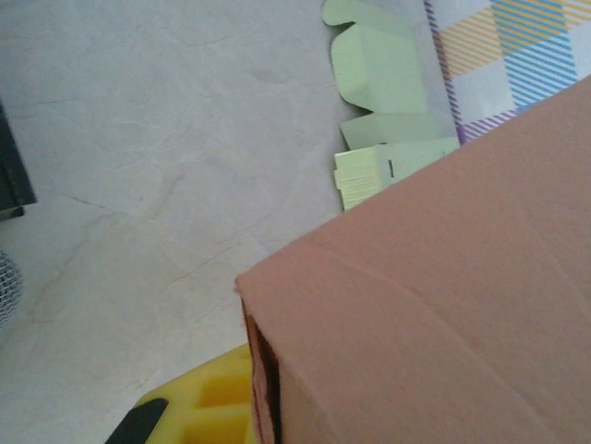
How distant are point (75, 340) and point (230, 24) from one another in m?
0.264

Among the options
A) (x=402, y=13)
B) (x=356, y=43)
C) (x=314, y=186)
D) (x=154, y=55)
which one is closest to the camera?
(x=154, y=55)

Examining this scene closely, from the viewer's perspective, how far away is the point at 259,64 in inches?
12.60

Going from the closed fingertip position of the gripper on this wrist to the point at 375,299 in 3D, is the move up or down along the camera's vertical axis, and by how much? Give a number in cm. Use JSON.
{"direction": "up", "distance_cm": 2.5}

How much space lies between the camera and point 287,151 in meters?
0.330

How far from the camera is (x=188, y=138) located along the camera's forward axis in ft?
0.861

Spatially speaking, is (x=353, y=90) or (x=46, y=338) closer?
(x=46, y=338)

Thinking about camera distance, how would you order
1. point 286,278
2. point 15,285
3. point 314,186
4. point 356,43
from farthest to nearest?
point 356,43, point 314,186, point 15,285, point 286,278

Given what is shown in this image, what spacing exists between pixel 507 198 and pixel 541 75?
690 mm

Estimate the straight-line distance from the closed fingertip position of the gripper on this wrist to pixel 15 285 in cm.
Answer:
13.5

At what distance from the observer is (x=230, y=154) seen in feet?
0.937

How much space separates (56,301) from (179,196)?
0.318 ft

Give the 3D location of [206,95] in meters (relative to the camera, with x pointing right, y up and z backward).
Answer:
(-0.064, 0.098, -0.278)

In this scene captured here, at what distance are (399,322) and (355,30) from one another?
0.424m

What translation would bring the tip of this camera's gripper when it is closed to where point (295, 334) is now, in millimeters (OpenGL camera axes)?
(0, 20, 44)

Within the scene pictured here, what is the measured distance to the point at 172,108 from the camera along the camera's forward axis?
25.6 centimetres

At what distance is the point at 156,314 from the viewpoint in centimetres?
23.0

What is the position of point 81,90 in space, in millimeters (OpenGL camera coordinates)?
(-126, 80, -217)

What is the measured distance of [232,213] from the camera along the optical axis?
0.280 m

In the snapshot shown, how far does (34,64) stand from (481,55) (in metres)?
0.673

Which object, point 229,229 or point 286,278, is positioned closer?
point 286,278

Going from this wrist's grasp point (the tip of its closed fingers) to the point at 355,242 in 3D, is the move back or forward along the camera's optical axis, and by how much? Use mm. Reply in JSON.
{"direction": "back", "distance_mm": 40}

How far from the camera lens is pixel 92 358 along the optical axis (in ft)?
0.664

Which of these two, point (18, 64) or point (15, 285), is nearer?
point (15, 285)

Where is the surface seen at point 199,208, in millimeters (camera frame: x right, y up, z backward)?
(-65, 11, -261)

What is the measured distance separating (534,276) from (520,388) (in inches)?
0.56

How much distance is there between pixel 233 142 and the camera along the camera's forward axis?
28.9cm
